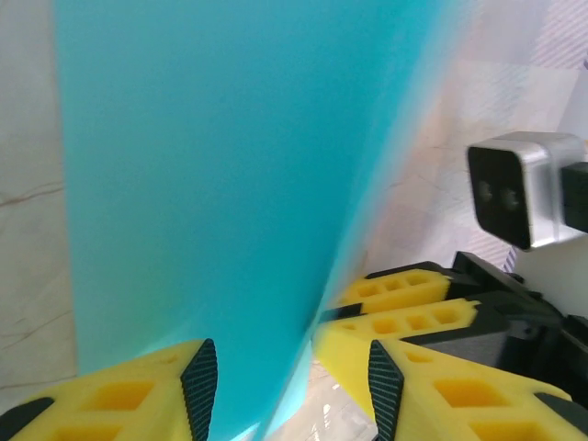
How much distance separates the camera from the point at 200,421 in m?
0.081

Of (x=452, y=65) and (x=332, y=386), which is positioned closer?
(x=452, y=65)

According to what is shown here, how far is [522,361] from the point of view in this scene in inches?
5.32

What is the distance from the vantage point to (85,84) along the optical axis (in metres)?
0.066

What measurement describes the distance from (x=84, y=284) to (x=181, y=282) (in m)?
0.026

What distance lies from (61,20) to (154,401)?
6.7 centimetres

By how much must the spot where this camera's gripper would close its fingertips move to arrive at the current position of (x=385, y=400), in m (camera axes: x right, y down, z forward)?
(0.021, 0.005, -0.012)

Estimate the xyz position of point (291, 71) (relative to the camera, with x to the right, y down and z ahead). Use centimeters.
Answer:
(0.1, -4.2, 10.1)

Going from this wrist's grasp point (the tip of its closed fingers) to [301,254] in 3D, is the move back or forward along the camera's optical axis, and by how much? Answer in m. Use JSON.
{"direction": "forward", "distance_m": 0.044}

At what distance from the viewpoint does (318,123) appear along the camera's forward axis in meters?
0.117

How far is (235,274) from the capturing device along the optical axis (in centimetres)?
11.4

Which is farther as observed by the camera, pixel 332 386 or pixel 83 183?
pixel 332 386

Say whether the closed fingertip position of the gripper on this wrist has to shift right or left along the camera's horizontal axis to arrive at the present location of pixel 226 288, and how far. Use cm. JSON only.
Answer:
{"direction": "left", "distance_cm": 2.0}

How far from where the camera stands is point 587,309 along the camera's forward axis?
0.442 ft

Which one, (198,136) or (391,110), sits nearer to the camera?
(198,136)

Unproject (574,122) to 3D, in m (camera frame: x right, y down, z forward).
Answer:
(0.389, -0.135, 0.485)

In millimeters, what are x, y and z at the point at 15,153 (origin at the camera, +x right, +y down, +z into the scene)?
(-48, -12, 62)

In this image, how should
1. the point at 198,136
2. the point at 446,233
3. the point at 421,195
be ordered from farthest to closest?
the point at 446,233, the point at 421,195, the point at 198,136

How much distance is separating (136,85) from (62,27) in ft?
0.050

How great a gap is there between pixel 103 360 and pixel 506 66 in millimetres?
275

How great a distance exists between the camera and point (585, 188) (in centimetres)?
11.9

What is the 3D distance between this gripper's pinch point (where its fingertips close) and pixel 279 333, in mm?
53

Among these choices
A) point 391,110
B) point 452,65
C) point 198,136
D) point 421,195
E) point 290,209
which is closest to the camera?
point 198,136

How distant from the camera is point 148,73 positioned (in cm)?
7.3

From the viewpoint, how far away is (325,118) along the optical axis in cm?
11.9

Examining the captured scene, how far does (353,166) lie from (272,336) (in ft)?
0.242

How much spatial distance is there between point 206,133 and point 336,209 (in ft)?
0.230
